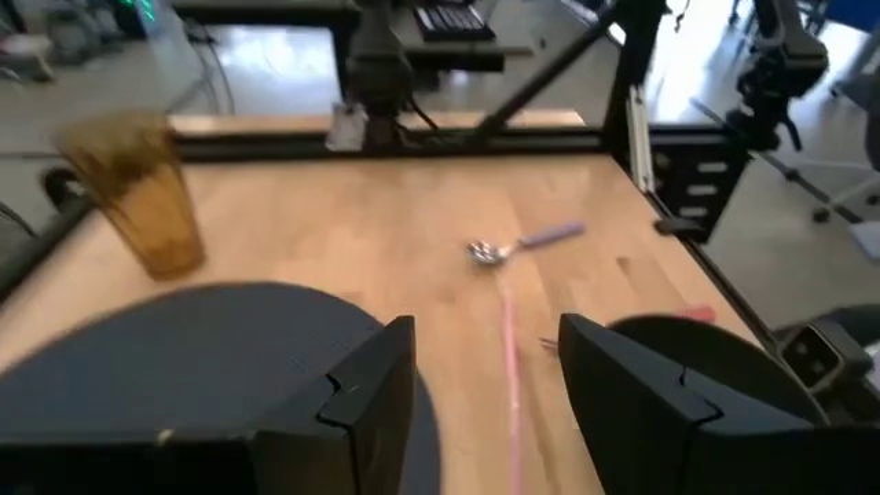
(1) Find: distance between gripper tips and the pale pink stick. (in centimetres) Roughly is fine.
Solution: I'd put it at 29 cm.
